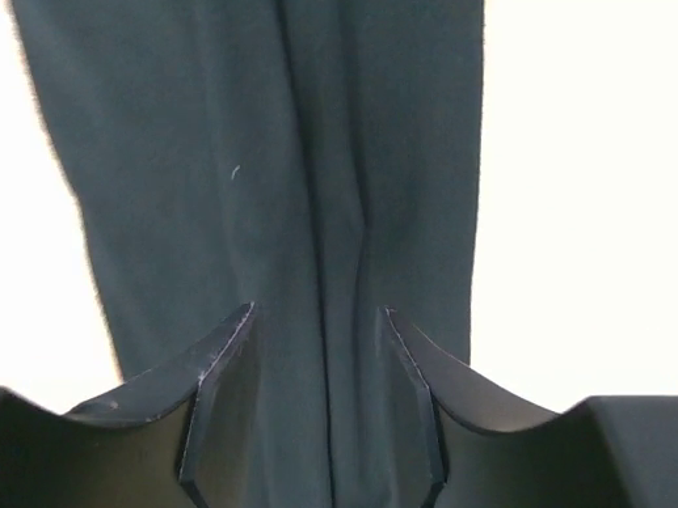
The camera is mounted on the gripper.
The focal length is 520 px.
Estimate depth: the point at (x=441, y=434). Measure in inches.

About 2.5 inches from the camera.

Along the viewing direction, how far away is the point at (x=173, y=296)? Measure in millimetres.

The depth is 204 millimetres.

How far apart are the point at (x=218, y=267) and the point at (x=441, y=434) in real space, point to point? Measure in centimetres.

About 14.5 centimetres, straight-line.

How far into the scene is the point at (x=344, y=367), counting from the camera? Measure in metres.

It's 0.198 metres away.

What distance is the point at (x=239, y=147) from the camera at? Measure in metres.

The depth is 0.174 metres.

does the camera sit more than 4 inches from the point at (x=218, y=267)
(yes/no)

Yes

